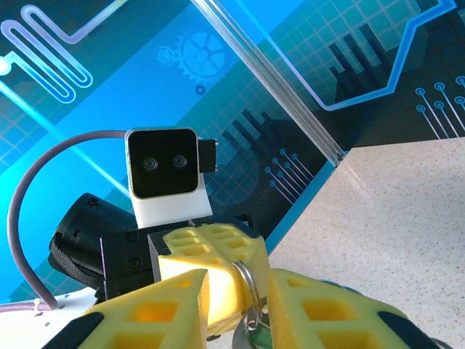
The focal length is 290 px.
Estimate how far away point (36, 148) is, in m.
0.636
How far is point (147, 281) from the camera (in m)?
0.167
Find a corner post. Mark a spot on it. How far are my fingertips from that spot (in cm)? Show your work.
Where the fingertips would meet: pixel (237, 283), depth: about 9.3 cm
Corner post: pixel (269, 83), depth: about 82.0 cm
Ahead = object depth - fingertip depth = 82.0 - 9.3 = 72.7 cm
Right of the fingertips: about 10.2 cm
Down from the fingertips: about -30.6 cm
Total distance = sqrt(ahead^2 + right^2 + down^2) = sqrt(72.7^2 + 10.2^2 + (-30.6)^2) = 79.5 cm
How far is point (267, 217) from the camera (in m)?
0.844
